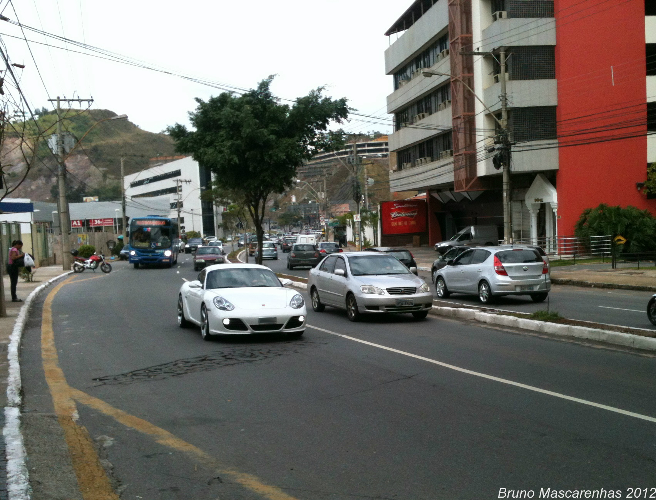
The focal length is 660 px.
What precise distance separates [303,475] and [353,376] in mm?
3687

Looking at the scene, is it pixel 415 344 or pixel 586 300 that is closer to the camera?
pixel 415 344

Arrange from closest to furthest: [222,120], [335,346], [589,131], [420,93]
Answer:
[335,346] < [222,120] < [589,131] < [420,93]

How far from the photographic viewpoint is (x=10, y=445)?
220 inches

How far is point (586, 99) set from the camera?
37.0m

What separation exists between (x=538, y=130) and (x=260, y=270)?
28590 mm

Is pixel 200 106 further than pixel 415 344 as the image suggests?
Yes

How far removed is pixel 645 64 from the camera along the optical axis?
3716cm

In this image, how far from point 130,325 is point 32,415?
25.9 ft

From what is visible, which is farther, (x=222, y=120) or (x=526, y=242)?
(x=526, y=242)

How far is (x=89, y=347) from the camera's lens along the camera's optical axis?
11.8 meters

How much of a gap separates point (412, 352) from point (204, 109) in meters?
21.0

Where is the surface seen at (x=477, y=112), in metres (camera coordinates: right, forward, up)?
(9.17, 40.72, 8.43)

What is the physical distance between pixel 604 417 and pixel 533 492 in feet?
7.22

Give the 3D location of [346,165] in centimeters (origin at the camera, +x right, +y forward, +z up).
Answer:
(144, 5209, 667)

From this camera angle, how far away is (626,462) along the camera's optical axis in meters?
5.19

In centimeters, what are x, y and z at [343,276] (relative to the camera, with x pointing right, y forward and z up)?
(37, 1527, -61)

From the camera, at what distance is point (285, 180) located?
30.2m

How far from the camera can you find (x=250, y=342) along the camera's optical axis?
1188 centimetres

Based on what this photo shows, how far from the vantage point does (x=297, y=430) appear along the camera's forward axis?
6.30 m

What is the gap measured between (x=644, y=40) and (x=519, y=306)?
26936 millimetres

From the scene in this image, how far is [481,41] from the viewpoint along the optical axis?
39.6m

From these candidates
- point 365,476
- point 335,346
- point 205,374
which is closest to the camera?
point 365,476
